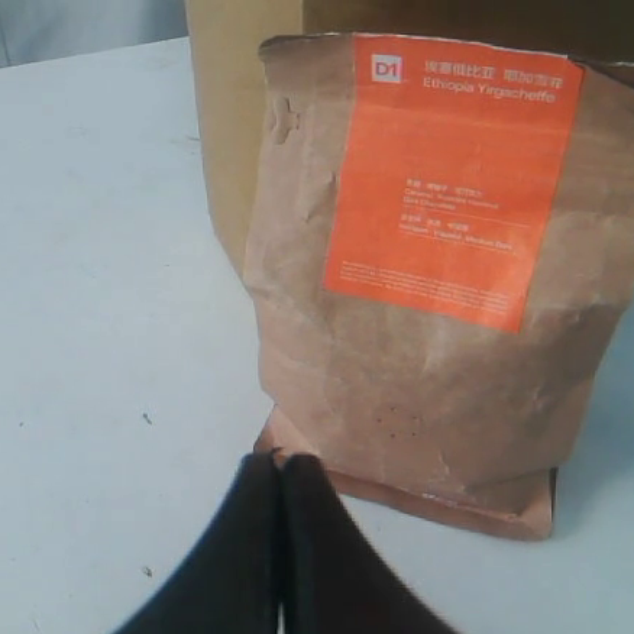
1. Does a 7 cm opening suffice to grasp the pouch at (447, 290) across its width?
No
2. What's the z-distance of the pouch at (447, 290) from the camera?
Approx. 248 mm
